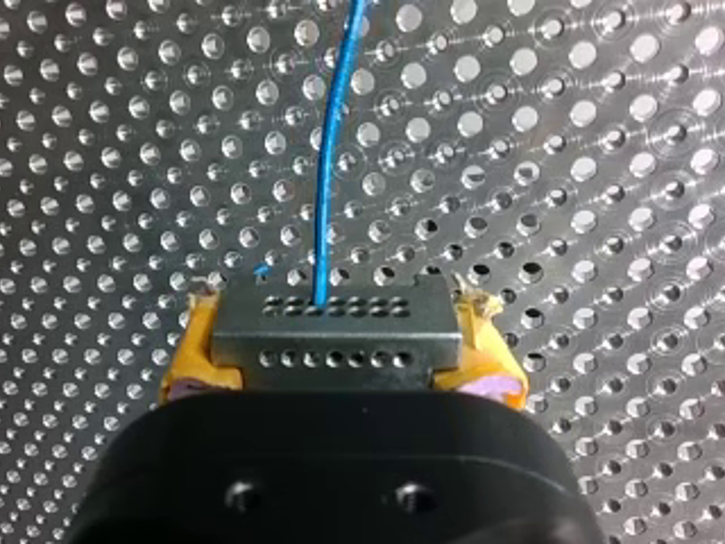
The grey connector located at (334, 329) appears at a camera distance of 12 centimetres.
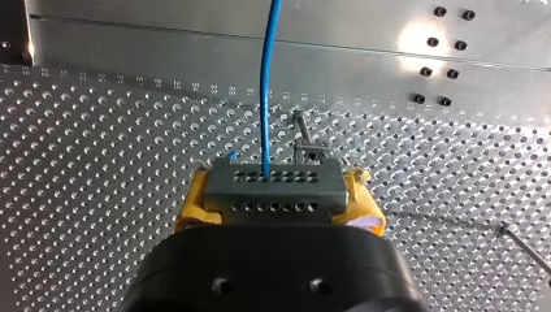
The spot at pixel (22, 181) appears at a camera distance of 46 centimetres.
